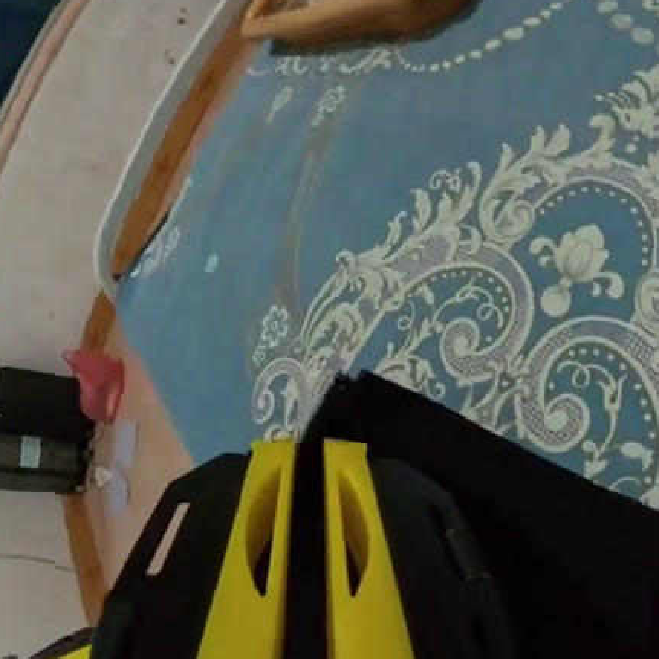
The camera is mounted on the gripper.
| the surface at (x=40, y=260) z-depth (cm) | 359 |
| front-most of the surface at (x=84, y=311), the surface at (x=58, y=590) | surface at (x=58, y=590) |
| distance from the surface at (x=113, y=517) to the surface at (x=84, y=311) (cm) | 211 |
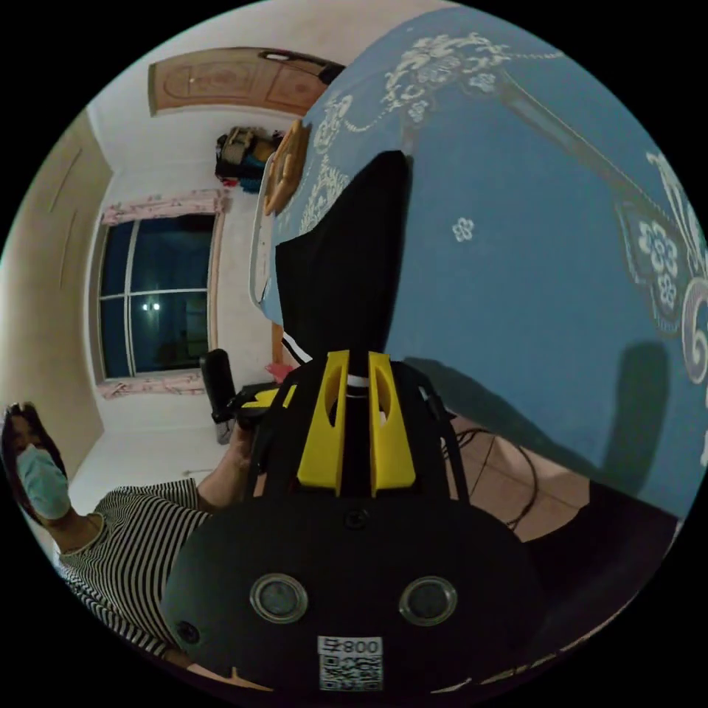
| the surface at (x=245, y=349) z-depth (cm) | 442 |
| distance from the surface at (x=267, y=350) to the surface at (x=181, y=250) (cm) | 317 |
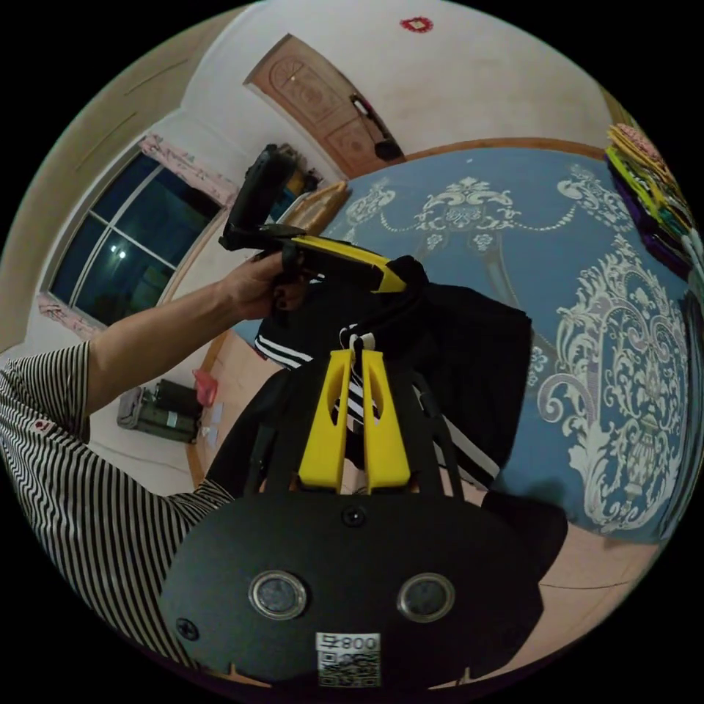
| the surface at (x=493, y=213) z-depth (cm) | 55 |
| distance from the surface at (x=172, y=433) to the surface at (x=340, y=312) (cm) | 464 |
